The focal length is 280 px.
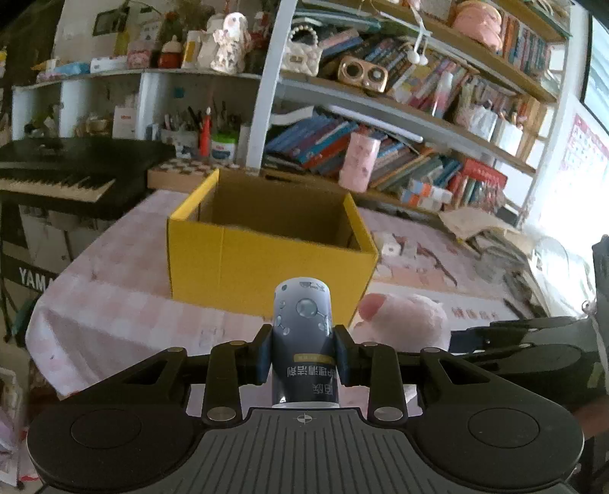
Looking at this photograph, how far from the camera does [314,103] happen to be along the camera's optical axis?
2.858ft

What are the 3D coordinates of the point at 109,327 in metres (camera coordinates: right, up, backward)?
(-0.234, -0.078, -0.272)

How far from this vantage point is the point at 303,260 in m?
0.311

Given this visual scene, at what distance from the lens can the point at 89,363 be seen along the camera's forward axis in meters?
0.232

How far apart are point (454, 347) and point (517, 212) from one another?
3.147 feet

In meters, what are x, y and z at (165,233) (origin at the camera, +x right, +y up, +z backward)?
(-0.254, 0.050, -0.464)

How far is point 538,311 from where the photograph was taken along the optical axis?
1.744ft

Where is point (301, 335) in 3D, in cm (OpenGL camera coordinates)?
(-0.2, -3.3, -12.4)

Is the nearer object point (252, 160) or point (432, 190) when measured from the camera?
point (252, 160)

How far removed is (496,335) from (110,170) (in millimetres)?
827

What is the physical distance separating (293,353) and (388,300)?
0.306 ft

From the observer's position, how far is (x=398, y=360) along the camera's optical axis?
9.2cm

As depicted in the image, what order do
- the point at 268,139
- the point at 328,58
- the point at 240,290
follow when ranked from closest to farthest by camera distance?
the point at 240,290 < the point at 328,58 < the point at 268,139

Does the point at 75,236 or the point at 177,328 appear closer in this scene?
the point at 177,328

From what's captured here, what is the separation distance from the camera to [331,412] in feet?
0.200

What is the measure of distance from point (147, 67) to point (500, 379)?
1.014m

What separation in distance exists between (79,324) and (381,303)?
343mm

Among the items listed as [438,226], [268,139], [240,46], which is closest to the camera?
[240,46]

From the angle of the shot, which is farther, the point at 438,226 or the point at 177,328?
the point at 438,226

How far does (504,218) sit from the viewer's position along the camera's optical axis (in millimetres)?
822

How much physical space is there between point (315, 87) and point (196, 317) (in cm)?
72.7

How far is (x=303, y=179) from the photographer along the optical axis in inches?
31.71

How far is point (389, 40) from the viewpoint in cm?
62.0
